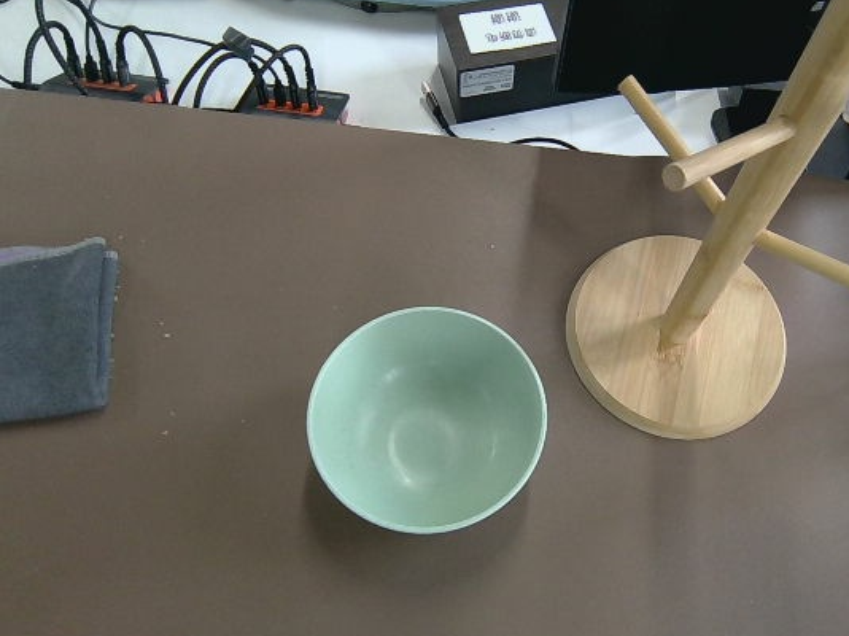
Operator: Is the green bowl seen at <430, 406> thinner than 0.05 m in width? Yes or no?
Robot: no
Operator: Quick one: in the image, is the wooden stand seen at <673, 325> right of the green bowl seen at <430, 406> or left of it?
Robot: right
